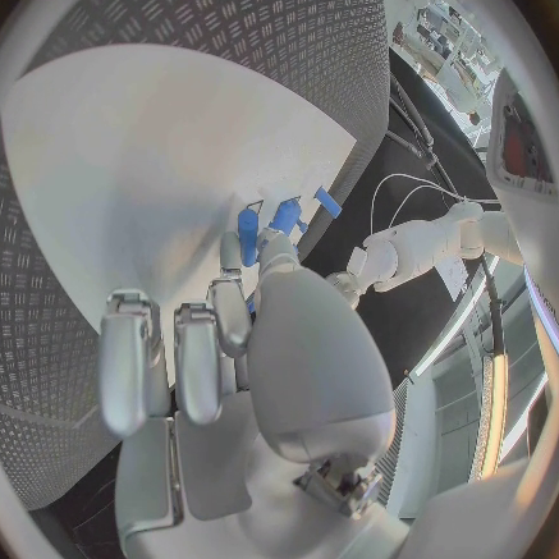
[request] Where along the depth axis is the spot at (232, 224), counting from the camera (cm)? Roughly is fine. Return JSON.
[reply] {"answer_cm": 14}
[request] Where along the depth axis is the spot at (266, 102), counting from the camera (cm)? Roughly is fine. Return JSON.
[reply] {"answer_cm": 8}
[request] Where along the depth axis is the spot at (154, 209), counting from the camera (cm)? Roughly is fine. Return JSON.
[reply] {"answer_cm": 7}
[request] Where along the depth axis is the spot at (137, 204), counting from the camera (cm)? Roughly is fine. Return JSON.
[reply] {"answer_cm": 6}
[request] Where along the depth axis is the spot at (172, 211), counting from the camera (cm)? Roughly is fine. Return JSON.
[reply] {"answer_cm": 8}
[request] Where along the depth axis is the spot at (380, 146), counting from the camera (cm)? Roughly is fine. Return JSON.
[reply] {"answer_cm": 59}
